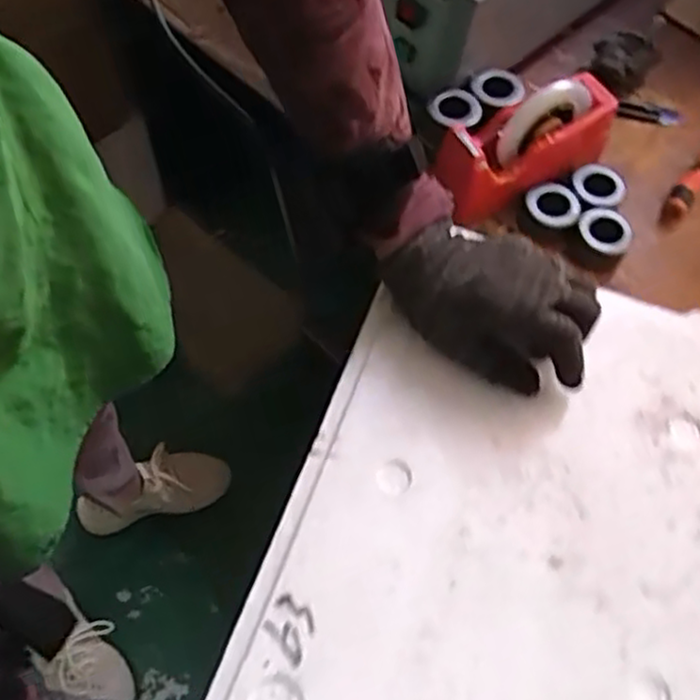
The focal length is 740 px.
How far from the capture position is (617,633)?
0.400 m

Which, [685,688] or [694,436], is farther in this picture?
[694,436]

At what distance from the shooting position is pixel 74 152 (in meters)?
0.636

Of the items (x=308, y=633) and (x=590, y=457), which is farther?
(x=590, y=457)

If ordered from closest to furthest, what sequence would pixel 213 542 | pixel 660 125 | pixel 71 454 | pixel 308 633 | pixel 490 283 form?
pixel 308 633, pixel 490 283, pixel 71 454, pixel 660 125, pixel 213 542

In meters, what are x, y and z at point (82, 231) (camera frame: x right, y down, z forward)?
(-0.243, -0.107, 0.667)

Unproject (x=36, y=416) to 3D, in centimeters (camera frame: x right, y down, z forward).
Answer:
(-31.9, 6.7, 74.7)

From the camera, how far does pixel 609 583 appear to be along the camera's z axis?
410 mm

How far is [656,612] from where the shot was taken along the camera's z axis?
40.4 centimetres

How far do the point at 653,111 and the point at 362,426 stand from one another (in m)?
0.694

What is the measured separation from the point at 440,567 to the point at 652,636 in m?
0.119

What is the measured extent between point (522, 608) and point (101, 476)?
0.848 m

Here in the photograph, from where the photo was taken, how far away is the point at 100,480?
3.630 feet

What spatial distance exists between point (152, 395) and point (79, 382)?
2.002 ft

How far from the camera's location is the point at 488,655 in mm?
389

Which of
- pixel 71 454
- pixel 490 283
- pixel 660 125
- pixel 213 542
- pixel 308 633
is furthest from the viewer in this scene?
pixel 213 542

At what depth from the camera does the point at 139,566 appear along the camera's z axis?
1.239 meters

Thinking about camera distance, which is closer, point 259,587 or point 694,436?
point 259,587

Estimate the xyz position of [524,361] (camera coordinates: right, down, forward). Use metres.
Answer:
(0.108, 0.007, 0.453)

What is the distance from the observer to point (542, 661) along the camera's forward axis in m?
0.389

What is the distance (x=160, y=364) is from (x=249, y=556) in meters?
0.552

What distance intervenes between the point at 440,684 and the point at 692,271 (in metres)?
0.601

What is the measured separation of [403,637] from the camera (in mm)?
390
